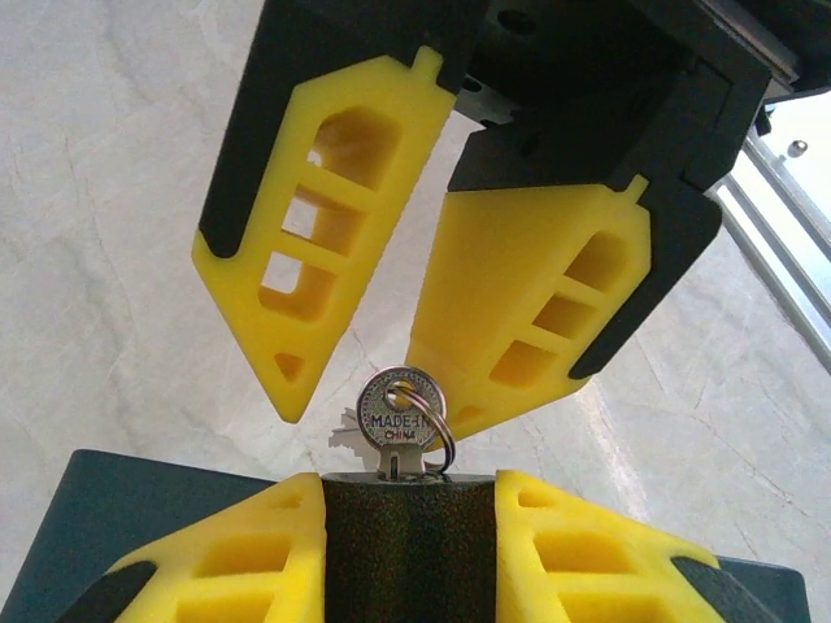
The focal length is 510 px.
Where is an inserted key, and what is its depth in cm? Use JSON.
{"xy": [400, 415], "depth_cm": 9.4}
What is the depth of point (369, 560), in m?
0.08
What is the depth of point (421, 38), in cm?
6.5
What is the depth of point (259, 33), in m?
0.06
